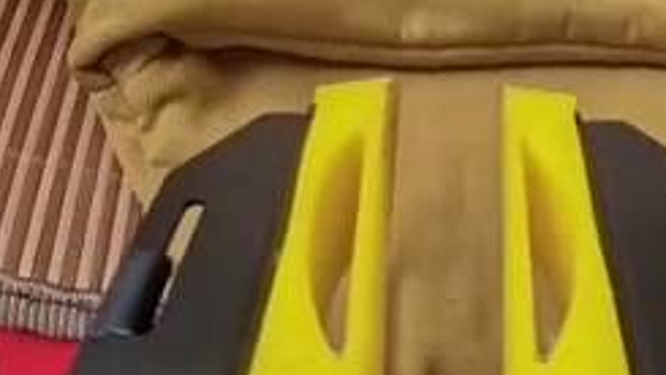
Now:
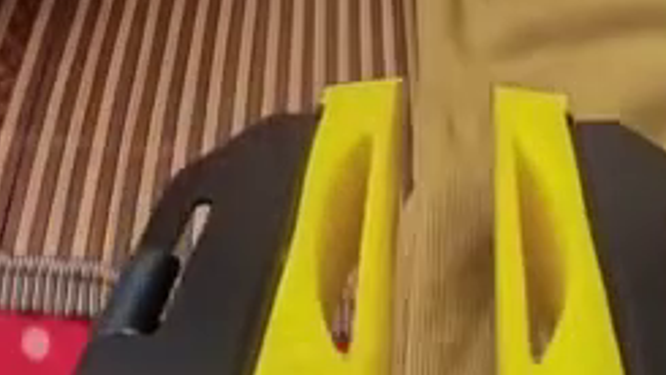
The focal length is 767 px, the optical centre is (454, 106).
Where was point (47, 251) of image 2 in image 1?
out of view
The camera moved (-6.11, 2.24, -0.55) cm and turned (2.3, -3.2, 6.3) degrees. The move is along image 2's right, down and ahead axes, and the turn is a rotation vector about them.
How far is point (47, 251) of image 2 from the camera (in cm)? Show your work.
Match in image 1: out of view, so can't triangulate
Depth ≈ 20.1 cm
